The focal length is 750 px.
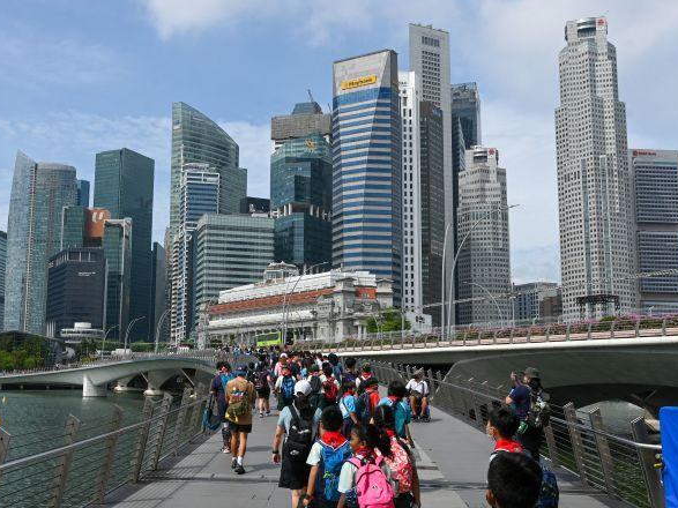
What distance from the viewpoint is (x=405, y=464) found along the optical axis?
5.97 m

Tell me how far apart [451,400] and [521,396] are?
1455 centimetres

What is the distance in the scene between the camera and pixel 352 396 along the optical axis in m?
12.0

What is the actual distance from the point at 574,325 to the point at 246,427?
105 ft

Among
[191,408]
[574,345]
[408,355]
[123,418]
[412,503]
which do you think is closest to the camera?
[412,503]

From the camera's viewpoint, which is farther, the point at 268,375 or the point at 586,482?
the point at 268,375

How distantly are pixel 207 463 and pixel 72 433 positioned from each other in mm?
5156

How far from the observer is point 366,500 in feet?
17.9

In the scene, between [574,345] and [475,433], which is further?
[574,345]

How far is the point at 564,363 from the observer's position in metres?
41.7

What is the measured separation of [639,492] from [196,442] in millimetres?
10557

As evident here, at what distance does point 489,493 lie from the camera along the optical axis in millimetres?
3559

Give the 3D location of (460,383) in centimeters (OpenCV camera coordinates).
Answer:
(418, 457, 2665)

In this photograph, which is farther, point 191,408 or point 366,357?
point 366,357

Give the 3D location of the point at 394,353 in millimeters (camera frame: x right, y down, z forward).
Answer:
(4232, 7887, 59245)

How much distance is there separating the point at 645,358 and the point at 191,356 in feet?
169

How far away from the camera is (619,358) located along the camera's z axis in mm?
37414

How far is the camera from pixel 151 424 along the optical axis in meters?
12.2

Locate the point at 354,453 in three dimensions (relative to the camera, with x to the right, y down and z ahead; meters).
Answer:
(0.11, 1.54, 5.78)

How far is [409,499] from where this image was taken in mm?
5981

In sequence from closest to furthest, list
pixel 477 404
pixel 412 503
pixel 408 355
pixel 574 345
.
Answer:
1. pixel 412 503
2. pixel 477 404
3. pixel 574 345
4. pixel 408 355

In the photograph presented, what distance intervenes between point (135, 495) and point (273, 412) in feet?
45.8

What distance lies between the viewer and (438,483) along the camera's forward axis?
38.8 feet
